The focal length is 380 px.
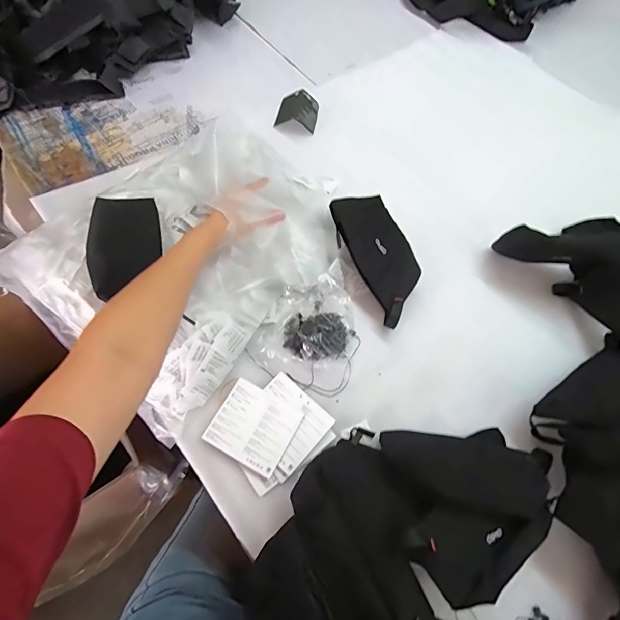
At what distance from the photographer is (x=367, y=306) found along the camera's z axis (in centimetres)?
58.2

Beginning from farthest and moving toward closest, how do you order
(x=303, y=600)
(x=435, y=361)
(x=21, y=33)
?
(x=21, y=33) > (x=435, y=361) > (x=303, y=600)

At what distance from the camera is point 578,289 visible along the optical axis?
23.34 inches

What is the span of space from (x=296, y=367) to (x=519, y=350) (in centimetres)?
33.8

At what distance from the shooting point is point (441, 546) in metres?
0.393

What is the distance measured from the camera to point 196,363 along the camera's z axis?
48.2cm

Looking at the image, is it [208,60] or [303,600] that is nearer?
[303,600]

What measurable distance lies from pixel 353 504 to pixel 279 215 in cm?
38.8

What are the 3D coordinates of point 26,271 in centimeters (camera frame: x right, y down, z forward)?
(-39.4, -5.4, 52.6)

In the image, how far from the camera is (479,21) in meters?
0.961

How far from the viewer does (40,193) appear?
645 mm

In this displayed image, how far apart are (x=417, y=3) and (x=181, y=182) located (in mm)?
873

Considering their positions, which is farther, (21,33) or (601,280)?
(21,33)

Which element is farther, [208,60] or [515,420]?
[208,60]

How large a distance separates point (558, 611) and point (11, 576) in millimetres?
533

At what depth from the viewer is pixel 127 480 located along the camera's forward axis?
62.1 cm

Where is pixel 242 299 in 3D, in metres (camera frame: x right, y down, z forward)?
(-0.093, -0.014, 0.519)

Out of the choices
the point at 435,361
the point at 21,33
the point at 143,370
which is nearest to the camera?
the point at 143,370

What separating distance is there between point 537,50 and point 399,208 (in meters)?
0.984

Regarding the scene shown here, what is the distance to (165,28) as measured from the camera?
0.826 metres

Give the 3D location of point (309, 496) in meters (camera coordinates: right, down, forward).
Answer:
(-0.001, 0.204, 0.414)

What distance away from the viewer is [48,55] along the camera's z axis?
0.728 metres

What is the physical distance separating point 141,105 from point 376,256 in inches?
23.17
